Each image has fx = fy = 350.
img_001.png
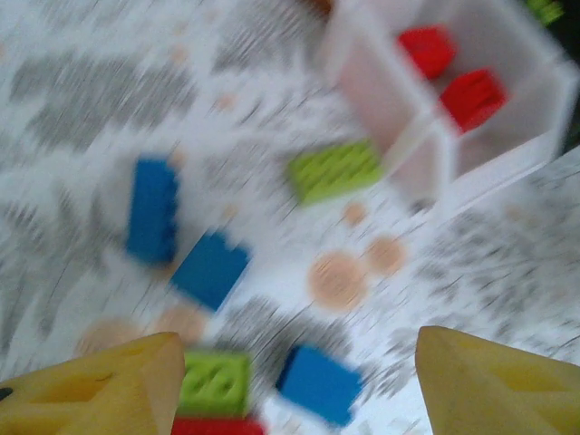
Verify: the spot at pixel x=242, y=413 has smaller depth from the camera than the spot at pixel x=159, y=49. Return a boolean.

true

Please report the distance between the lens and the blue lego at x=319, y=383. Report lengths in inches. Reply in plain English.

The depth of the blue lego at x=319, y=383 is 7.5 inches.

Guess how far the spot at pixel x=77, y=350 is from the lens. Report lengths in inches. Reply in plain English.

The range from the camera to the spot at pixel x=77, y=350 is 8.1 inches.

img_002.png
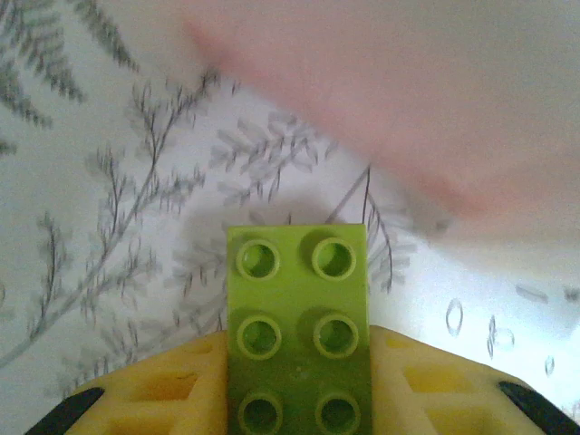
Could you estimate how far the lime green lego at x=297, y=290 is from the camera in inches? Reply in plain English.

The lime green lego at x=297, y=290 appears at a camera distance of 3.2 inches.

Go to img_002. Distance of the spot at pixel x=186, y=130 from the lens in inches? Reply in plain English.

Measured from the camera, the spot at pixel x=186, y=130 is 4.0 inches away.

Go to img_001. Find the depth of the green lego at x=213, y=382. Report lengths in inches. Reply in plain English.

Along the camera's viewing axis, the green lego at x=213, y=382 is 7.9 inches out.

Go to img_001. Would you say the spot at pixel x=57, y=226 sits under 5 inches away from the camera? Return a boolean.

false

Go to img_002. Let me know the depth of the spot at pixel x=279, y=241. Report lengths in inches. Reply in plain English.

The spot at pixel x=279, y=241 has a depth from the camera of 3.2 inches.

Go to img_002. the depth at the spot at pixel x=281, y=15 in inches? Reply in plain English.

In camera coordinates, the spot at pixel x=281, y=15 has a depth of 4.0 inches.

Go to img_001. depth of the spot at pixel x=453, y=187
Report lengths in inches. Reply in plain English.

The distance between the camera and the spot at pixel x=453, y=187 comes out to 9.1 inches.

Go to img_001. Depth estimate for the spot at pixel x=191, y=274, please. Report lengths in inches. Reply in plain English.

The spot at pixel x=191, y=274 has a depth from the camera of 7.9 inches.

